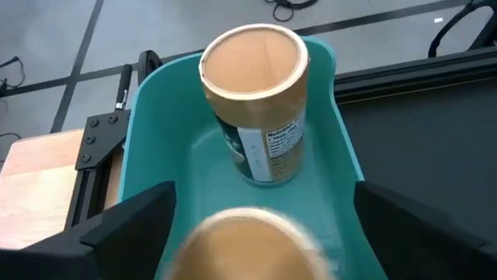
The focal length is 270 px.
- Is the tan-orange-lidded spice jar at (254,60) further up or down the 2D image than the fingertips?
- Up.
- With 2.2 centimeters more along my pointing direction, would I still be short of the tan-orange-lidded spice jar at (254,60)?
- Yes.
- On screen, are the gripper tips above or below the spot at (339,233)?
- Above.
